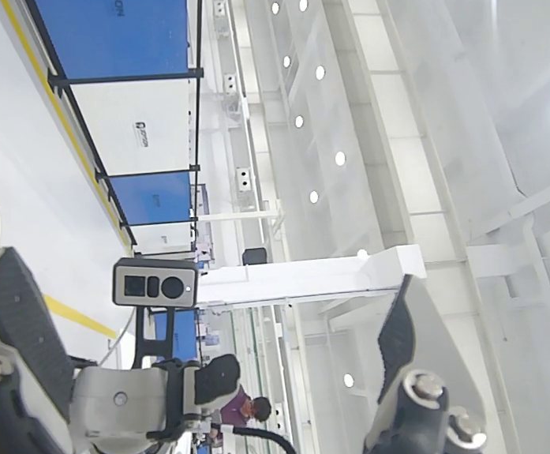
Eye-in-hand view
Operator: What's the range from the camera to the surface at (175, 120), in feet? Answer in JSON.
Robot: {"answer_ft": 10.5}
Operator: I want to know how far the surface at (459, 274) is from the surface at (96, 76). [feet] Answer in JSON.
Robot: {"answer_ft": 17.7}
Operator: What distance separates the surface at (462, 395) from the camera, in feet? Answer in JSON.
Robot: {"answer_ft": 0.3}
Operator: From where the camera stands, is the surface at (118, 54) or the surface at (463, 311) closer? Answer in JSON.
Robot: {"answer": "surface at (118, 54)"}
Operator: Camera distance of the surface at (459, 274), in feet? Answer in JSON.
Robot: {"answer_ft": 19.2}
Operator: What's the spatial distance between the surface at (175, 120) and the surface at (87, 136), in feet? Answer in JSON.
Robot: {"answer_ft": 2.7}
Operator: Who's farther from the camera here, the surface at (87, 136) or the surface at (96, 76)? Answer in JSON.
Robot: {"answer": "surface at (87, 136)"}
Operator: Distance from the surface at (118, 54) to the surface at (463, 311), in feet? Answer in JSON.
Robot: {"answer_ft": 18.0}
